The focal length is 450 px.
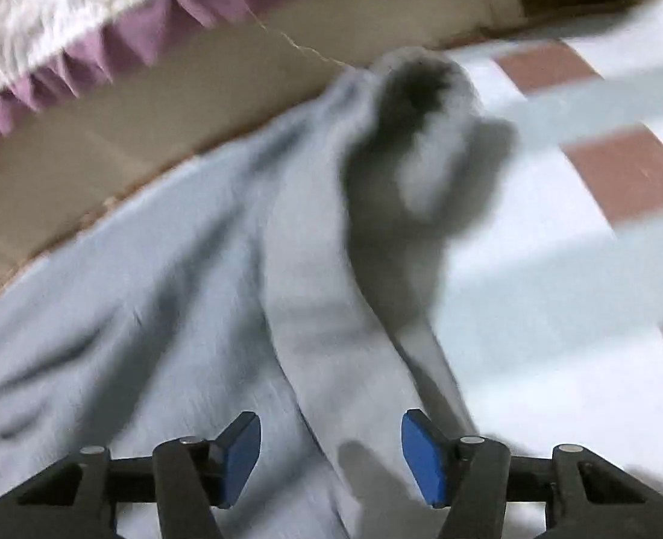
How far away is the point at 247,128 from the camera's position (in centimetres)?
42.4

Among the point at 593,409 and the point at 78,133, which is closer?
the point at 593,409

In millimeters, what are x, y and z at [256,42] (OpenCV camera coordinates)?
(-65, -200, 348)

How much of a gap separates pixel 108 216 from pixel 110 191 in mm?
29

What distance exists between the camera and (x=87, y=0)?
10.12 inches

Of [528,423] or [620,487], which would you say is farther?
[528,423]

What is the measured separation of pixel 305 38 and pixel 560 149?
0.230 metres

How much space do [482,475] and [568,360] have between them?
14.4 centimetres

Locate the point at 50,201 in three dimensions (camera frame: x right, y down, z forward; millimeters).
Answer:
(-338, -91, 456)

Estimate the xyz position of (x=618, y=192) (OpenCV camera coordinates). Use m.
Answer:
(0.170, -0.051, 0.224)

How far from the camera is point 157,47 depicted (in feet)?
0.950

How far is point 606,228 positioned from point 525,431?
0.407ft

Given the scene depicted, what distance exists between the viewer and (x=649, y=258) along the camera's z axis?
195mm

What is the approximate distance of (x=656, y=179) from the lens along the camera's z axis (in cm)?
21.5

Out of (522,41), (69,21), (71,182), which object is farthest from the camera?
(71,182)

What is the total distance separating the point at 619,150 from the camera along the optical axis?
0.237m

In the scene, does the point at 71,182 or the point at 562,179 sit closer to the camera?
the point at 562,179

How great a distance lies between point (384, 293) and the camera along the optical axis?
0.253 m

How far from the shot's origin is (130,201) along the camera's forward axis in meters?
0.454

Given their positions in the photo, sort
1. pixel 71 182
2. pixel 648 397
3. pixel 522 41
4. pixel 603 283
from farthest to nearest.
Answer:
pixel 71 182 → pixel 522 41 → pixel 603 283 → pixel 648 397

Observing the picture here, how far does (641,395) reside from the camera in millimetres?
164

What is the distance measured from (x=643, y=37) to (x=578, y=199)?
21.5cm

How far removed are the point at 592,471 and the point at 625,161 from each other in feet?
0.770
